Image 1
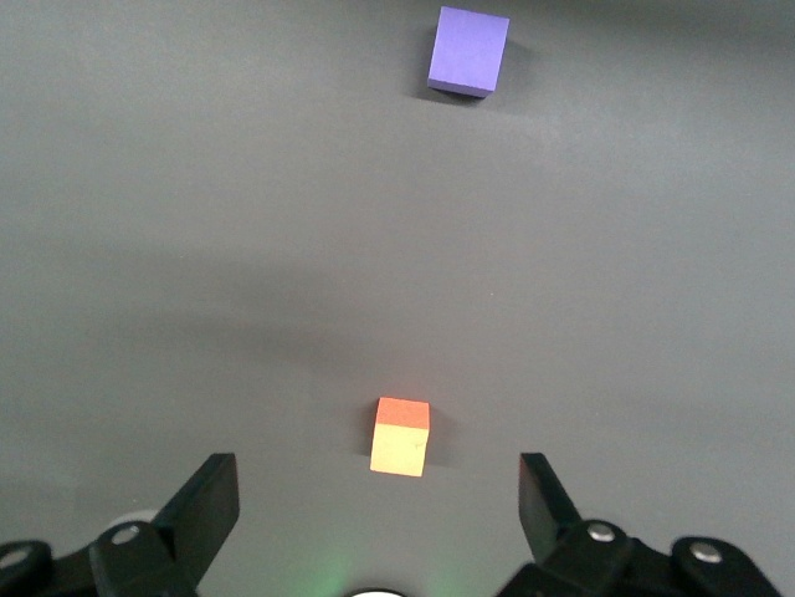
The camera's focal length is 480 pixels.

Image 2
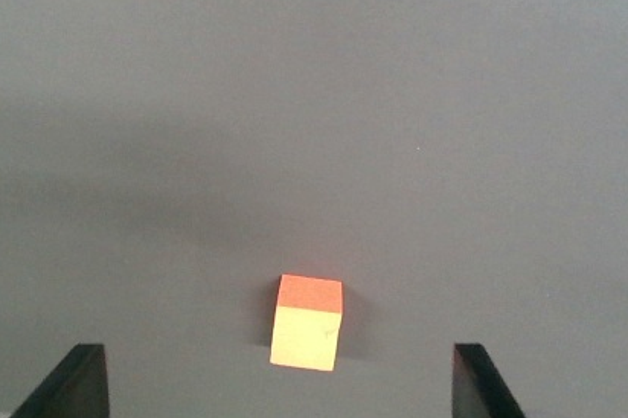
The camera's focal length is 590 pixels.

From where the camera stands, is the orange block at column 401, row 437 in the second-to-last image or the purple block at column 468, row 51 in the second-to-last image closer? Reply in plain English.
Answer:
Between the orange block at column 401, row 437 in the second-to-last image and the purple block at column 468, row 51 in the second-to-last image, the one closer to the camera is the purple block.
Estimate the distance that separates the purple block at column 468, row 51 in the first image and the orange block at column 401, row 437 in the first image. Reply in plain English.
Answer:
The purple block at column 468, row 51 in the first image and the orange block at column 401, row 437 in the first image sit about 39.3 cm from each other.
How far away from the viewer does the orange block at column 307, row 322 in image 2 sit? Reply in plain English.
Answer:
The range from the camera to the orange block at column 307, row 322 in image 2 is 53.8 cm.
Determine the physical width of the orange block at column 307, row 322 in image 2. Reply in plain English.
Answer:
A grasp on the orange block at column 307, row 322 in image 2 requires a jaw opening of about 6.3 cm.
